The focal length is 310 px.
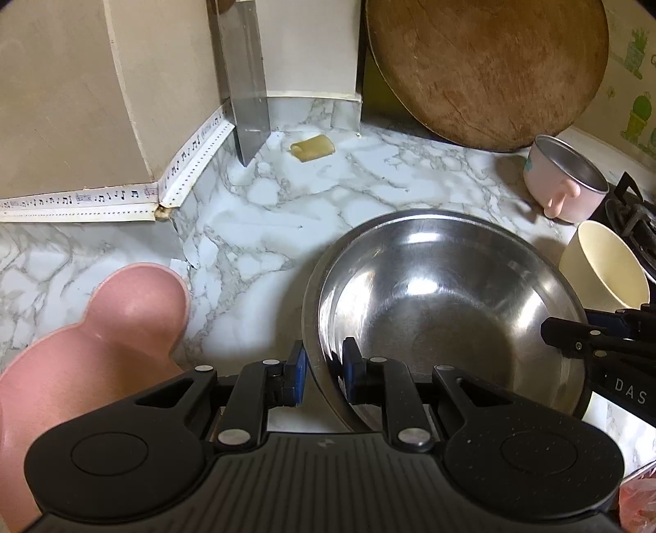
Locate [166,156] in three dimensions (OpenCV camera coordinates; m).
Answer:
(-0.131, -0.096, 0.218)

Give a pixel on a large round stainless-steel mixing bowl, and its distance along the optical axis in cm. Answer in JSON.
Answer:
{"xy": [447, 312], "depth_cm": 21.7}

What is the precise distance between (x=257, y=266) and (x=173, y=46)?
0.683 feet

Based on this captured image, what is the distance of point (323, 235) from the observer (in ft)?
0.925

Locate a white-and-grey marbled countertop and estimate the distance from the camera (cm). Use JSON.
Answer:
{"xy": [287, 213], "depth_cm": 29.9}

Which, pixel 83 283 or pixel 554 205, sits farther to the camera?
pixel 554 205

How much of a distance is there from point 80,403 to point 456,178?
0.445 meters

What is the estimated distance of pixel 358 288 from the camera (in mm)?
205

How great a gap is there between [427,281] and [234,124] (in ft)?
0.877

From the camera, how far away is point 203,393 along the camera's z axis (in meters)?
0.078

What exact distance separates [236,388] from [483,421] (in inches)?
2.62

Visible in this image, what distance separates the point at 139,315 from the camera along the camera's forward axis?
173 mm

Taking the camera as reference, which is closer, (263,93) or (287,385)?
(287,385)

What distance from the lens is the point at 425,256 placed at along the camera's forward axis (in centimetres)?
22.5

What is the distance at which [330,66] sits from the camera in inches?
13.26

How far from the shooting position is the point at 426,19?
0.839ft

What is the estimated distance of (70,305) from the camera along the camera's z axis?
0.728 feet

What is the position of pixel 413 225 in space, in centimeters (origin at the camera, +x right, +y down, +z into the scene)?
(6.5, -3.5, 21.6)

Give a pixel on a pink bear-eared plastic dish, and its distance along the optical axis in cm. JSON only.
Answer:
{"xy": [94, 349], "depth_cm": 15.1}
